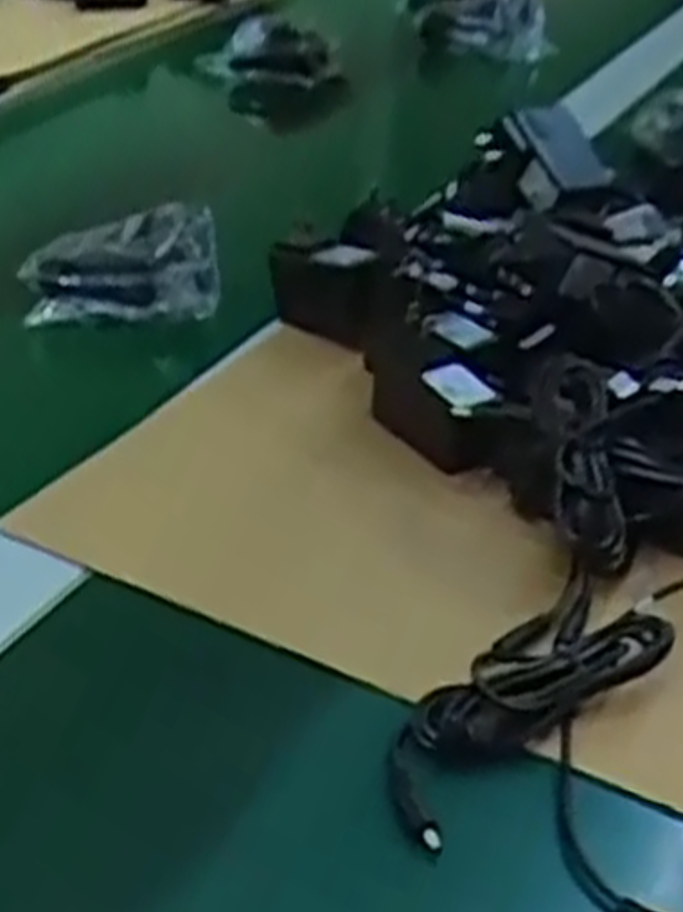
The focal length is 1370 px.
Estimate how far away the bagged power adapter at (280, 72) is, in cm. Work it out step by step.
Endpoints: (237, 23), (326, 113)
Actual size ≈ 11.5 cm
Size in pixels = √((326 − 237)² + (113 − 23)²) = 127 px
Distance = focal length × actual size ÷ size in pixels = 1370 × 11.5 ÷ 127 = 124.1 cm
